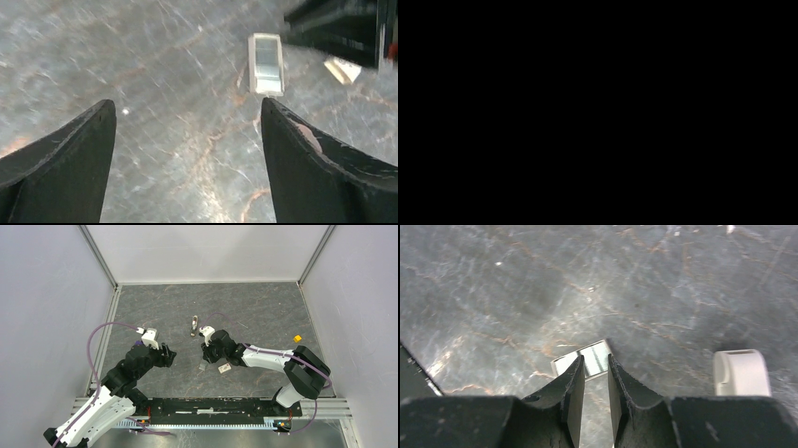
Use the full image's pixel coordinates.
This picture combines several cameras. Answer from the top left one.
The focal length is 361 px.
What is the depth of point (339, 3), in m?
0.244
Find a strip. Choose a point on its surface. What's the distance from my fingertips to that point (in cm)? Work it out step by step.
Where the fingertips would meet: at (186, 107), depth ~ 14.9 cm
Strip: at (266, 63), depth ~ 34.9 cm
Ahead = object depth - fingertip depth = 34.9 - 14.9 = 20.0 cm
Right of the fingertips ~ 7.4 cm
Down from the fingertips ~ -1.8 cm
Distance = sqrt(ahead**2 + right**2 + down**2) = sqrt(20.0**2 + 7.4**2 + (-1.8)**2) = 21.4 cm
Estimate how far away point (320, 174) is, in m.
0.081
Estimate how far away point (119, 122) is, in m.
0.307
